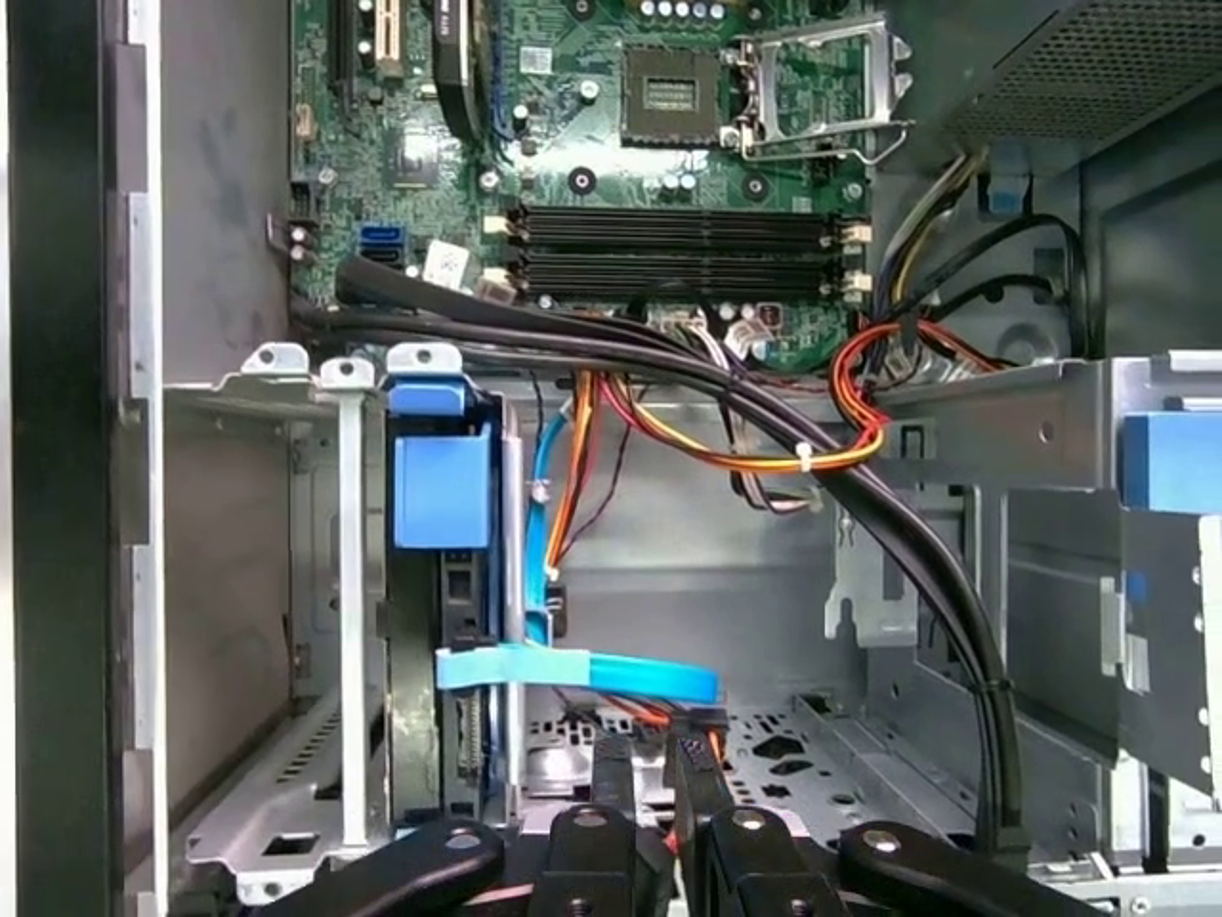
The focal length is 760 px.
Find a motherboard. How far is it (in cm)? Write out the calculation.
Pixel: (531, 153)
Edge pixels: (293, 185), (867, 185)
Span in the image = 867 - 293 = 574 px
True span ≈ 24.1 cm
Depth = focal length * true span / span in the image = 760 * 24.1 / 574 = 31.9 cm
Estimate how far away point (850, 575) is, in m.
0.287
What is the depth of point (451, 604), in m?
0.182
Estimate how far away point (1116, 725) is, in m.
0.188
